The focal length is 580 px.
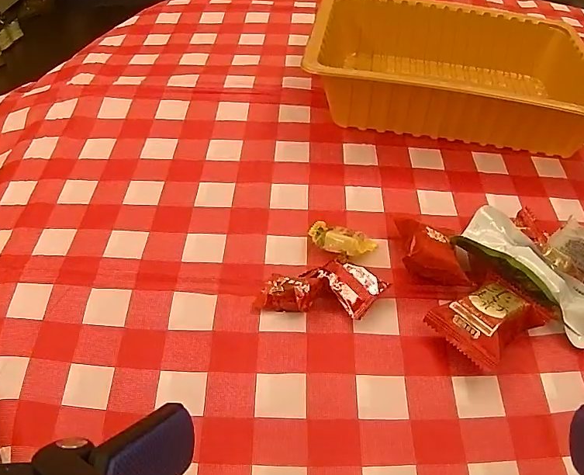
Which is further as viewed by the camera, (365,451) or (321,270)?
(321,270)

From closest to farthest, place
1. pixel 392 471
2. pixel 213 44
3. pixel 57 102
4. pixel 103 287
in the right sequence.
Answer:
pixel 392 471, pixel 103 287, pixel 57 102, pixel 213 44

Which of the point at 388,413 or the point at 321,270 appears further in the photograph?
the point at 321,270

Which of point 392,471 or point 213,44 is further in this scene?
point 213,44

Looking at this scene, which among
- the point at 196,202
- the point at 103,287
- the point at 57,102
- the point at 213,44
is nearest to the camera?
the point at 103,287

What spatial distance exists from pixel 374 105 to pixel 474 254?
17.0 cm

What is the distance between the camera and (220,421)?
29.6 cm

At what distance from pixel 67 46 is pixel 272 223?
235.9cm

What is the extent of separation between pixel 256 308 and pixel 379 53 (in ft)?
1.213

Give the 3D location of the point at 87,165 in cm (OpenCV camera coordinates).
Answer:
(-17.1, -6.0, 45.9)

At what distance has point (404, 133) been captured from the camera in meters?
0.486

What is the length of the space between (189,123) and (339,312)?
0.241 m

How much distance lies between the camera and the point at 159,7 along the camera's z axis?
0.698 meters

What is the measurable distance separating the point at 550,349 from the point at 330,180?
0.207 meters

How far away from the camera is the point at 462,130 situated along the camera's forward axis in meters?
0.468

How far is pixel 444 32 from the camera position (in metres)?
0.582

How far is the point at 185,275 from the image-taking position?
0.370 metres

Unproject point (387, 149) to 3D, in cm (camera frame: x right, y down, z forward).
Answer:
(7.8, -7.4, 47.5)

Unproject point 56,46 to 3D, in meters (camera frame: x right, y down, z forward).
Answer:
(-1.087, -0.859, 2.370)

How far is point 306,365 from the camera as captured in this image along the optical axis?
0.321 metres

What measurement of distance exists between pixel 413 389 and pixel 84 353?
0.635 ft

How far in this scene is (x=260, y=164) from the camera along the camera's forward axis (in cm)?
45.9

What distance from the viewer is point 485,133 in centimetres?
46.8
